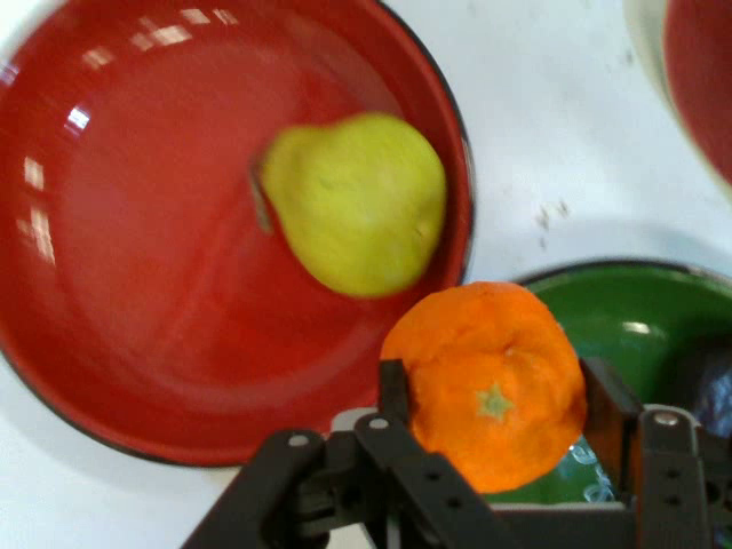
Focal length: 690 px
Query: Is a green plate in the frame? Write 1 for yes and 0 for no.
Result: 1
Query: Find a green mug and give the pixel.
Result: I don't see any green mug in this image.
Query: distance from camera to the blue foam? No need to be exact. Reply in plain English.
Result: I can't tell, because I don't see any blue foam.
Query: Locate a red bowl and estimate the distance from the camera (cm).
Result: (136, 285), 36 cm
